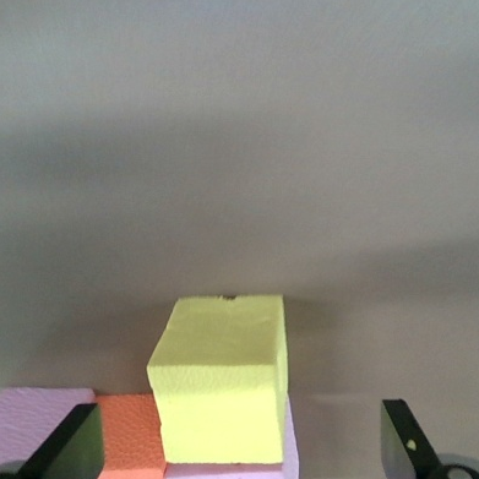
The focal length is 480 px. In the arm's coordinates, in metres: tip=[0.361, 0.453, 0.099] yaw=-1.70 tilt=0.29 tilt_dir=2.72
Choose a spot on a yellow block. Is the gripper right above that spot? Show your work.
Yellow block: at (218, 364)
Going straight down, the gripper lands at: (268, 272)
Gap right in the picture ≈ -0.017 m
Gap up in the picture ≈ -0.013 m
Picture right, in the arm's axes = (cos(yaw), sin(yaw)) = (cos(-1.70), sin(-1.70)) = (-0.129, -0.992)
Picture up, in the arm's axes = (-sin(yaw), cos(yaw)) = (0.992, -0.129)
Move = gap right × picture right + gap up × picture up = -0.017 × (-0.129, -0.992) + (-0.013) × (0.992, -0.129) = (-0.011, 0.019) m
Goal = tip + move = (0.361, 0.453) + (-0.011, 0.019) = (0.350, 0.472) m
Distance to move = √((-0.011)² + 0.019²) = 0.022 m
Lined up (within 0.02 m)? 0.022 ≥ 0.02, so no
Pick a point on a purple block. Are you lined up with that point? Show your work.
Purple block: at (17, 422)
Going straight down, the gripper lands at: (268, 272)
Gap right in the picture ≈ -0.143 m
Gap up in the picture ≈ -0.083 m
Picture right, in the arm's axes = (cos(yaw), sin(yaw)) = (cos(-1.70), sin(-1.70)) = (-0.129, -0.992)
Picture up, in the arm's axes = (-sin(yaw), cos(yaw)) = (0.992, -0.129)
Move = gap right × picture right + gap up × picture up = -0.143 × (-0.129, -0.992) + (-0.083) × (0.992, -0.129) = (-0.064, 0.153) m
Goal = tip + move = (0.361, 0.453) + (-0.064, 0.153) = (0.297, 0.606) m
Distance to move = √((-0.064)² + 0.153²) = 0.166 m
Lined up (within 0.02 m)? 0.166 ≥ 0.02, so no
